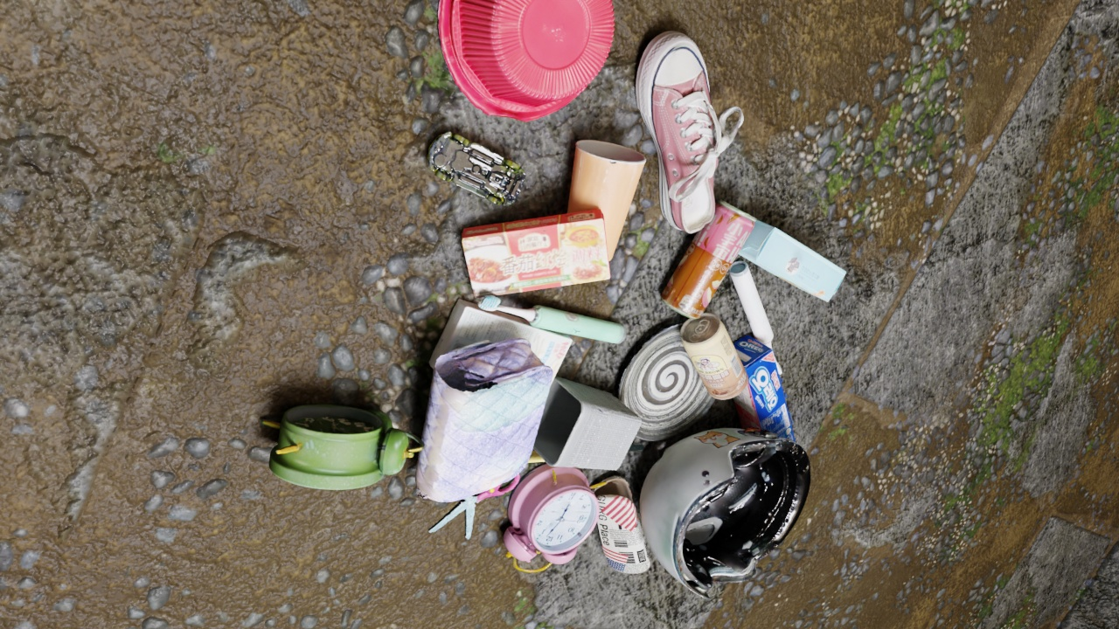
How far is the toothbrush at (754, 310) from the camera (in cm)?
113.3
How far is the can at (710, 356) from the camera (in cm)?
105.7
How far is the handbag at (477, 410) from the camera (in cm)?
90.0
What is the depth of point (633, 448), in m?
1.053
